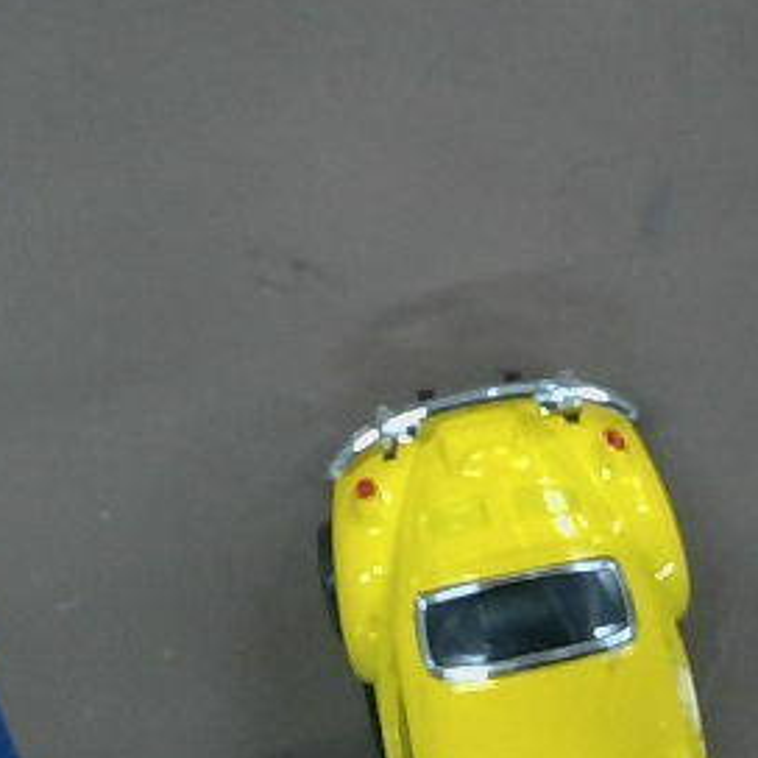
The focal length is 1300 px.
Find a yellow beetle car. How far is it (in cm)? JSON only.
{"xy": [505, 561], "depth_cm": 15.4}
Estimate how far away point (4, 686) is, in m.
0.193
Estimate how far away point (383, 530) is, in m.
0.161
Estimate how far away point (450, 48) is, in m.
0.168
